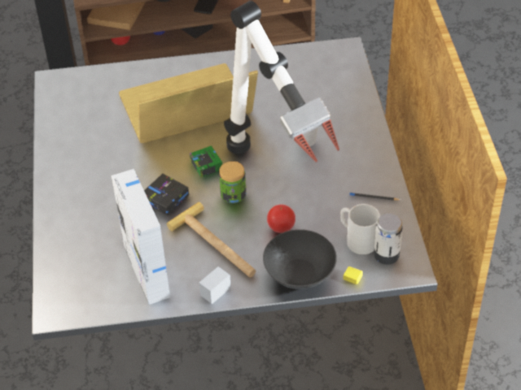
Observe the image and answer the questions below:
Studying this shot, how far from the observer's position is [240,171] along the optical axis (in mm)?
2959

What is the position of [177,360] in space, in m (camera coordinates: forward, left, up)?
(3.743, 0.283, -0.567)

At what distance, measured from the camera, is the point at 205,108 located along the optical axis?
313.9 cm

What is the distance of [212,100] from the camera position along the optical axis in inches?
122.56

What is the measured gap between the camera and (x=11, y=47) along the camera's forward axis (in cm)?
490.2

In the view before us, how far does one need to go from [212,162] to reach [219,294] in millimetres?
453

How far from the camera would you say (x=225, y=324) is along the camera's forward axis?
3839 mm

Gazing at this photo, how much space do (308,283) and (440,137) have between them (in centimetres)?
58.5

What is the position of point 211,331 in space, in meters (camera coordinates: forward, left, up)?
(3.822, 0.172, -0.476)

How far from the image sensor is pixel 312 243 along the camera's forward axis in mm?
2872

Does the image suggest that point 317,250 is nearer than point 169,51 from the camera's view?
Yes

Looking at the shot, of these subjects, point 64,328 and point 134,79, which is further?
point 134,79

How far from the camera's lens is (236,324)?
151.11 inches

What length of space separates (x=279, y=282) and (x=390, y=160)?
576mm

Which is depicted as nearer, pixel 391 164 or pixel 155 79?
pixel 391 164

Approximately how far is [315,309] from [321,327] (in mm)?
80

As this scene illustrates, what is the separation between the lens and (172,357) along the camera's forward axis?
12.310 feet

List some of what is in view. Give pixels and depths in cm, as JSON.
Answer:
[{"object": "jar", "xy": [232, 182], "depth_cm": 295.5}, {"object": "box", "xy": [166, 193], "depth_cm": 300.2}]
